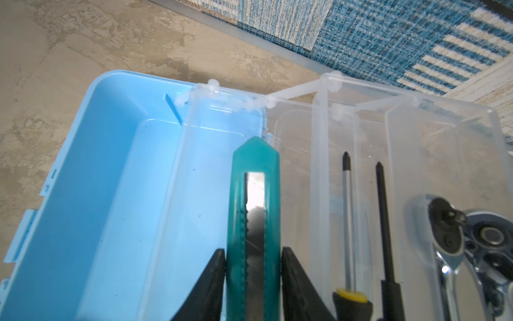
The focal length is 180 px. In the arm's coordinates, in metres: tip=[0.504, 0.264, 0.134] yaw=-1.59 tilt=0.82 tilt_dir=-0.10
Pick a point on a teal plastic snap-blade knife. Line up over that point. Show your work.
Teal plastic snap-blade knife: pixel (244, 271)
Spot straight below the gripper: (251, 261)
Gap right in the picture ≈ -0.005 m
Gap up in the picture ≈ -0.002 m
Picture right, in the arm's axes = (cos(yaw), sin(yaw)) = (cos(-1.59), sin(-1.59)) = (-0.019, -1.000)
Picture up, in the arm's axes = (-sin(yaw), cos(yaw)) = (1.000, -0.019)
Move = gap right * picture right + gap up * picture up = -0.005 * (-0.019, -1.000) + (-0.002) * (1.000, -0.019) = (-0.002, 0.005) m
Target = tip + move = (0.504, 0.264) + (-0.002, 0.005) = (0.502, 0.269) m
Length of the move = sqrt((-0.002)^2 + 0.005^2) = 0.005 m
Already lined up (within 0.02 m)? 0.005 < 0.02, so yes
